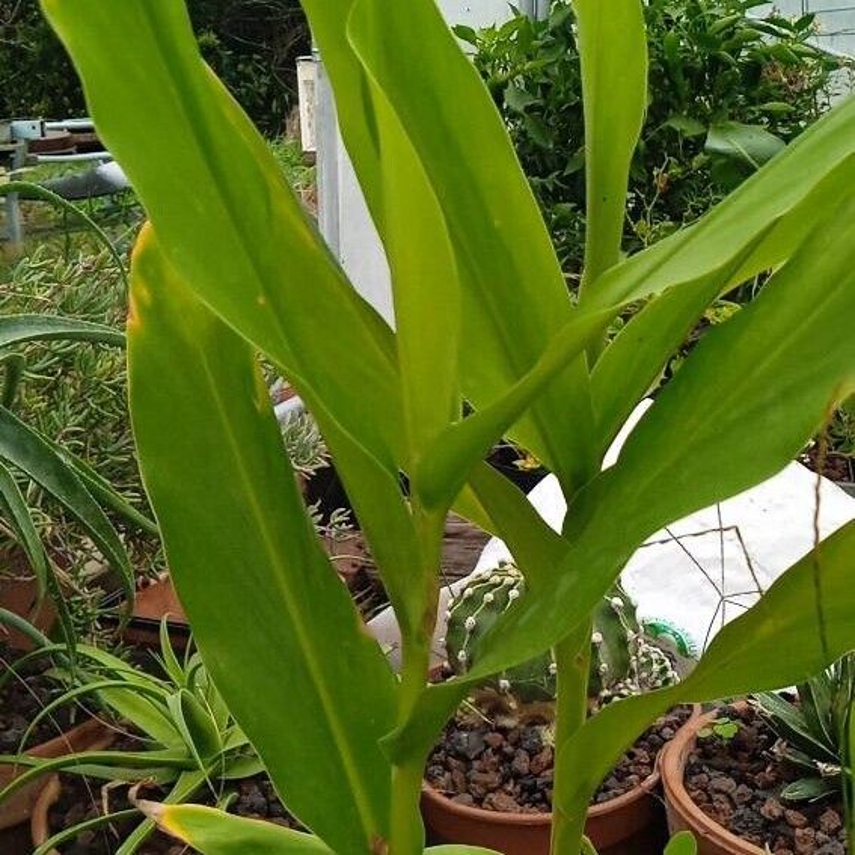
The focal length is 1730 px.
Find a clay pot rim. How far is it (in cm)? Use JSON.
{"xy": [546, 816], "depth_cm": 129.8}
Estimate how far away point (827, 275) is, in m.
0.809
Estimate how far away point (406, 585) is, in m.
0.875
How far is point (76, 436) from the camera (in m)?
1.442
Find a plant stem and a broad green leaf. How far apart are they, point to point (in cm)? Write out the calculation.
Plant stem: at (410, 695), depth ~ 87.9 cm
Broad green leaf: at (418, 284), depth ~ 81.0 cm
Difference in the image plane ~ 20.4 cm
Depth difference = 87.9 - 81.0 = 6.9 cm
Straight-line distance = sqrt(difference in the image plane**2 + depth difference**2) = sqrt(20.4**2 + 6.9**2) = 21.5 cm
